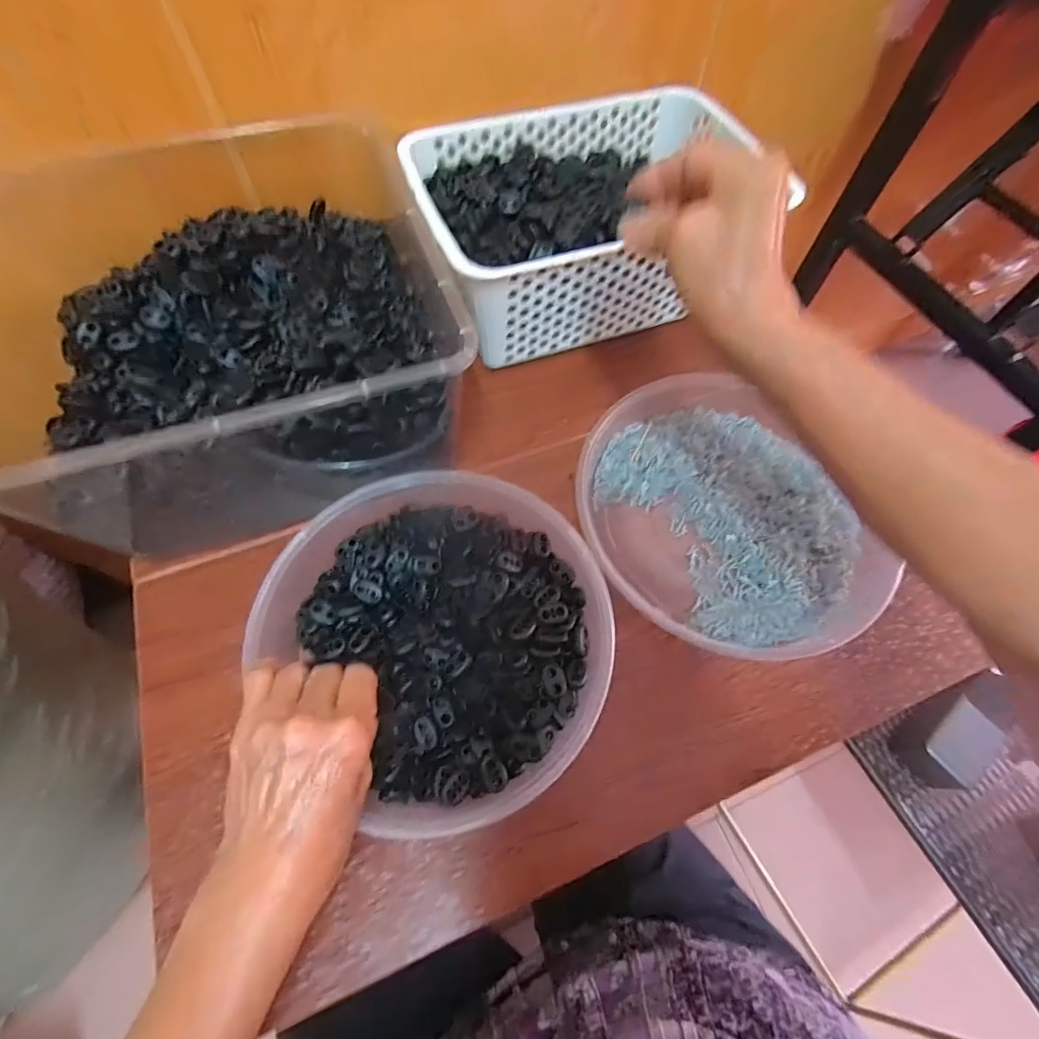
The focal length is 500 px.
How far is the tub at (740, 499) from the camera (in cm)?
38.9
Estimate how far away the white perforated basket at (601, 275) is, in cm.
47.5
